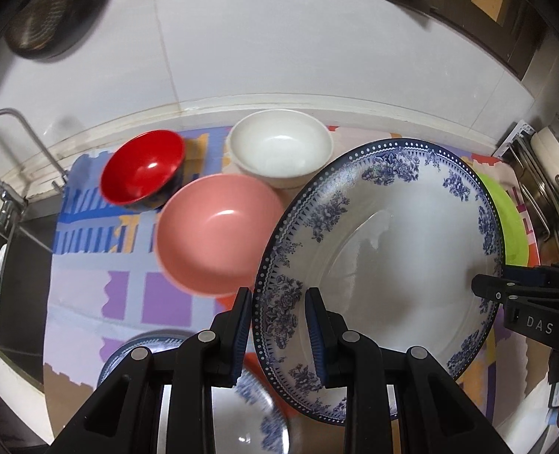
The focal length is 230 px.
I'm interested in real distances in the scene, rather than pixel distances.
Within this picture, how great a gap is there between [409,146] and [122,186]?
303 mm

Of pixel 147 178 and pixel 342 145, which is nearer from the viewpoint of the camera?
pixel 147 178

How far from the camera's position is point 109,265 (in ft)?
0.722

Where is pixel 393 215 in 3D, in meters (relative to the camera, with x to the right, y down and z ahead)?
(0.067, -0.007, 0.121)

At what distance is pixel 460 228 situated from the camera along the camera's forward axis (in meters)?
0.117

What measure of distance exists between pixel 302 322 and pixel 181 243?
0.152m

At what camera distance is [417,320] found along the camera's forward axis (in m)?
0.112

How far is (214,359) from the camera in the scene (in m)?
0.067

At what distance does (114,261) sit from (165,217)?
0.107 meters

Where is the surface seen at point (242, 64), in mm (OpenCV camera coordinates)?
(-48, -214, 242)

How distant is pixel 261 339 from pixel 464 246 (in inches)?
5.61

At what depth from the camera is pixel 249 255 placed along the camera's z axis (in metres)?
0.221

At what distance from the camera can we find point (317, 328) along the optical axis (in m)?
0.081

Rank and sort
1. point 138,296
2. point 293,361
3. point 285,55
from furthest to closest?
1. point 285,55
2. point 138,296
3. point 293,361

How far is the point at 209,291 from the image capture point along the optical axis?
182mm

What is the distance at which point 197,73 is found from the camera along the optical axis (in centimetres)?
24.3

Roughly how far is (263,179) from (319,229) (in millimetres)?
128

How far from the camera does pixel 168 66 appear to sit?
0.224m

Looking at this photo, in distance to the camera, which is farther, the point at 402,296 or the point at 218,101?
the point at 218,101

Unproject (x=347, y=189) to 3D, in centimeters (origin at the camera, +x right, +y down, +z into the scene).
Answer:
(3.6, -2.0, 11.5)

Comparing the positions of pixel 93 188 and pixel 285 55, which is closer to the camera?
pixel 285 55

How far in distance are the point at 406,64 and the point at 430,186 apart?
0.827ft

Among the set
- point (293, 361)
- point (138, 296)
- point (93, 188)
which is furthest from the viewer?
point (93, 188)
